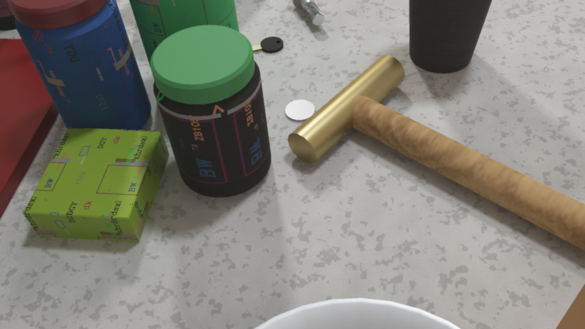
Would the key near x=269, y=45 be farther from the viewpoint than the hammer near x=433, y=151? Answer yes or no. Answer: Yes.
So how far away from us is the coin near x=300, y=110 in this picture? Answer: Approximately 0.440 metres.
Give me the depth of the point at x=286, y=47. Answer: Approximately 0.498 metres.
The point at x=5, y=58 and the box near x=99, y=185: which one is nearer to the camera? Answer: The box near x=99, y=185.
